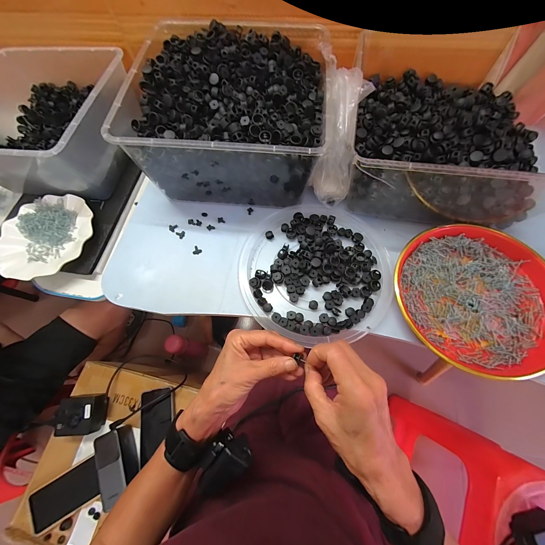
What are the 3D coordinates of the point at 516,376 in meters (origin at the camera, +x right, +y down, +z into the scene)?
(0.305, 0.129, 0.298)

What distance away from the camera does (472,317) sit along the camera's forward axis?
13.40 inches

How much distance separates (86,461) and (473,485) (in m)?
0.828

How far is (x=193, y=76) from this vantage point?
382 millimetres

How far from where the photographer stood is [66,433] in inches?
19.71

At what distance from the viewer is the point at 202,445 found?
0.860 ft

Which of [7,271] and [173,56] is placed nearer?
[173,56]

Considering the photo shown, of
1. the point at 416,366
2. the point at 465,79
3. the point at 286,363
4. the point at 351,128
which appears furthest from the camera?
the point at 416,366

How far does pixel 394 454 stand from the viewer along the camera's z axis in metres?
0.206

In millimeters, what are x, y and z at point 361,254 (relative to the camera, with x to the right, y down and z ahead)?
(142, -29, 383)

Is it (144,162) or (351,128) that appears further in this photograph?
(144,162)

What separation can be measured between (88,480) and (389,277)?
72.2 cm

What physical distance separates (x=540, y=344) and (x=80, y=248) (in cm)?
74.7

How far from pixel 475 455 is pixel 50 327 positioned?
3.345ft

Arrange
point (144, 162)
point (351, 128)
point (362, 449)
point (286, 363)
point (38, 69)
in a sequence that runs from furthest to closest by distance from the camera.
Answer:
point (38, 69), point (144, 162), point (351, 128), point (286, 363), point (362, 449)

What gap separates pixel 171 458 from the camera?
252 millimetres

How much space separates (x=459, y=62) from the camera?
419mm

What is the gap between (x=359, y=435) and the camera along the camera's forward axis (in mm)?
198

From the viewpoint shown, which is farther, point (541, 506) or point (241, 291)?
point (541, 506)

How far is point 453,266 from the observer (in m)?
0.367

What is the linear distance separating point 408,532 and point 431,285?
28.5 centimetres

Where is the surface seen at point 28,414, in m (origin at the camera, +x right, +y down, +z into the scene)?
(-0.553, 0.322, 0.541)

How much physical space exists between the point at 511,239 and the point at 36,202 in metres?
0.865
